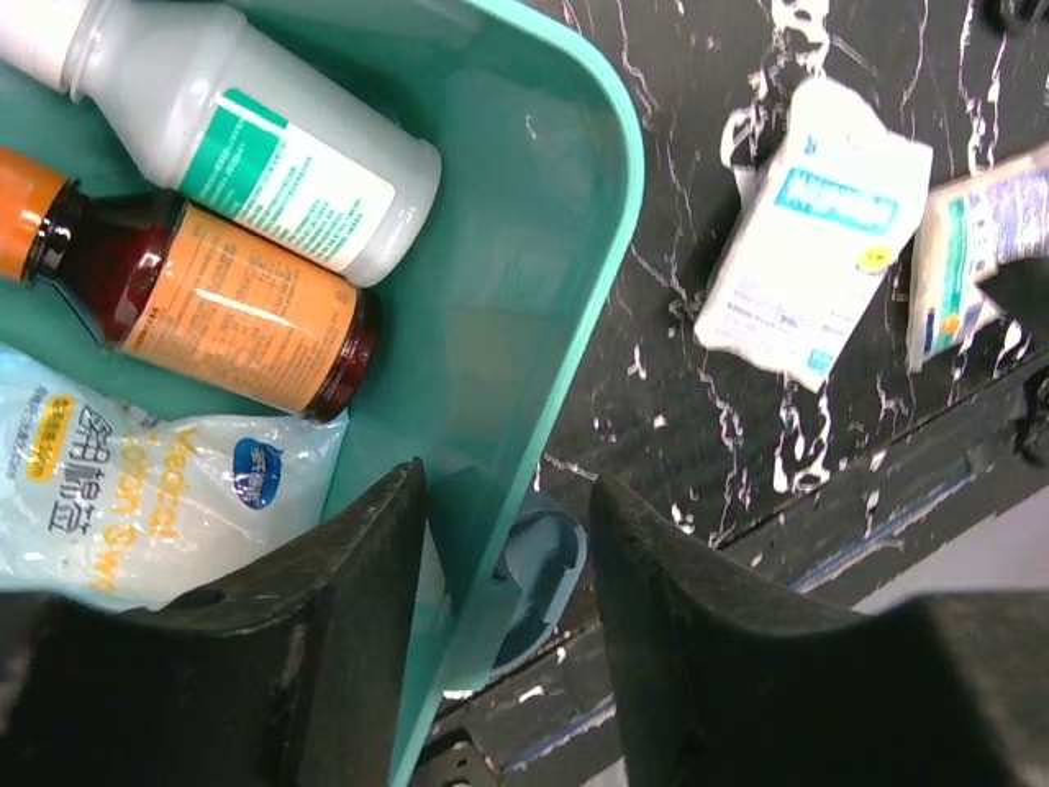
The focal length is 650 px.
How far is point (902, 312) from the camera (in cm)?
33.3
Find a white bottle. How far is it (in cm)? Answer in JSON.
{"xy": [223, 118], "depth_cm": 14.3}
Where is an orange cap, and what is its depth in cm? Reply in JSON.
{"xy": [30, 187], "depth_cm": 14.4}
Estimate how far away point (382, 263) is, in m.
0.173
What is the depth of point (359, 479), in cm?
19.4
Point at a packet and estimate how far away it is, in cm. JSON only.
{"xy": [831, 217], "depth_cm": 26.3}
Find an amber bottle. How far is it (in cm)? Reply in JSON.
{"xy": [176, 287], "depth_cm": 15.4}
